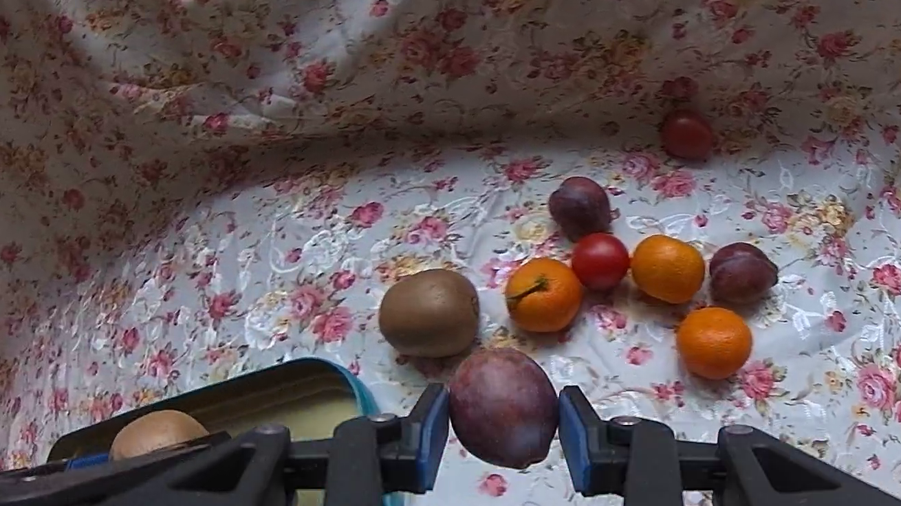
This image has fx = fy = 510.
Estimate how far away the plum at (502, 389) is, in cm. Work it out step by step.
Actual size ≈ 3.1 cm
Opposite edges: (501, 348), (506, 467)
Size in the image = √((506 − 501)² + (467 − 348)²) = 119 px
Depth = focal length × actual size / size in the image = 510 × 3.1 / 119 = 13.3 cm
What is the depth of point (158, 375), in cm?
33.3
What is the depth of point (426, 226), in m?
0.36
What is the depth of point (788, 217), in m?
0.31
